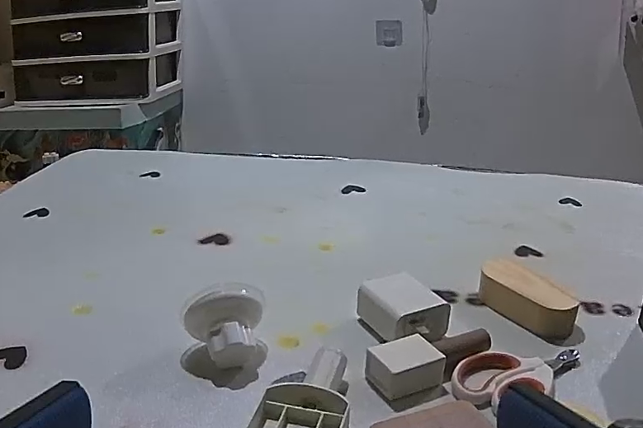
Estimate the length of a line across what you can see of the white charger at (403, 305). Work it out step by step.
Real size ≈ 6.5 cm
Opposite edges: (356, 307), (448, 305)
Size in pixels = sqrt((448 - 356)^2 + (307 - 305)^2) = 92 px
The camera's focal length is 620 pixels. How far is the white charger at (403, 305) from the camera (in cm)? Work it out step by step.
Depth = focal length * real size / size in pixels = 620 * 6.5 / 92 = 43.8 cm
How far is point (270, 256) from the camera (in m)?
0.542
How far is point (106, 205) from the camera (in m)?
0.661
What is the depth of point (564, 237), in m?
0.577
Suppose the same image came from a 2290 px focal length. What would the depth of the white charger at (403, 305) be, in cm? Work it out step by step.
Depth = focal length * real size / size in pixels = 2290 * 6.5 / 92 = 161.8 cm
